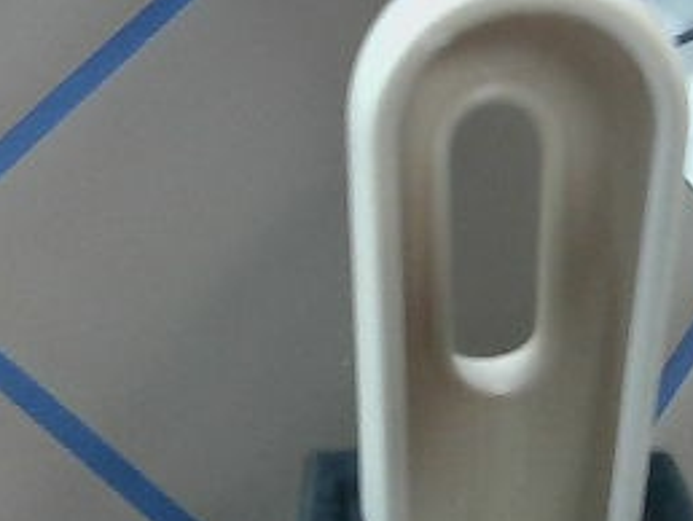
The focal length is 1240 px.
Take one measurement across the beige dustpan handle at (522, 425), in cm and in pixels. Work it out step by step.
Actual size ≈ 3.1 cm
Endpoints: (361, 425), (648, 425)
Size in the image = 648 - 361 = 287 px
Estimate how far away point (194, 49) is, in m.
0.466
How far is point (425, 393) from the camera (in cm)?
14.5
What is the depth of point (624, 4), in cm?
11.6
